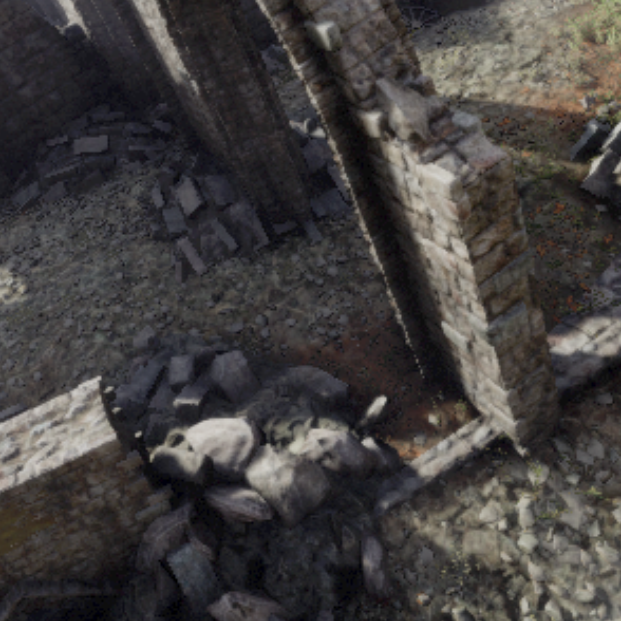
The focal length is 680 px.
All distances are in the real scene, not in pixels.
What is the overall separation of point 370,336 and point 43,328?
5074 millimetres

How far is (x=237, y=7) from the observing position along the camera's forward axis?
8.14m

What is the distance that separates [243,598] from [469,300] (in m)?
3.56

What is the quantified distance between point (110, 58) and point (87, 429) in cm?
955

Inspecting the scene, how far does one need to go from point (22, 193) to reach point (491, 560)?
36.2 feet

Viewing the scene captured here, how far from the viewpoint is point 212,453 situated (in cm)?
772

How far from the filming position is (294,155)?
974cm

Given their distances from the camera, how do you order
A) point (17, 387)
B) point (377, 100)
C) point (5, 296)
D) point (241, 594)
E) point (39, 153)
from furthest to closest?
point (39, 153) > point (5, 296) > point (17, 387) > point (241, 594) > point (377, 100)

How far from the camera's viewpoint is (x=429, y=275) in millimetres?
6762

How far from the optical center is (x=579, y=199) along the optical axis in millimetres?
9699

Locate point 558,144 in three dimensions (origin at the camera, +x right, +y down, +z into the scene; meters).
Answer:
(3.59, -2.50, 10.33)

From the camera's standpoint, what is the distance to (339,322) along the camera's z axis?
9.19 metres

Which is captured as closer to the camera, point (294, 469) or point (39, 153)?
point (294, 469)

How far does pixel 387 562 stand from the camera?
24.5 feet

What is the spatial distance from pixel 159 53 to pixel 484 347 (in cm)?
683

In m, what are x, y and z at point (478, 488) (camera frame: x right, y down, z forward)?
(1.73, 1.85, 7.83)

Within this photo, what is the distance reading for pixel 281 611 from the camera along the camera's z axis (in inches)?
280

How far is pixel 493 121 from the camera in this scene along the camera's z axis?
10.9 meters

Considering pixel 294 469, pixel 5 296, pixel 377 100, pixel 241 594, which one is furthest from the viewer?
pixel 5 296

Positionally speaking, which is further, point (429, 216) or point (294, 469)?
point (294, 469)

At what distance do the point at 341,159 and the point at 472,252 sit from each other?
1.38m

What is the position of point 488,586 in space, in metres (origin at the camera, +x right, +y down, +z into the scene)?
(1.69, 2.65, 7.35)

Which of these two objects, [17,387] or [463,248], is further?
[17,387]
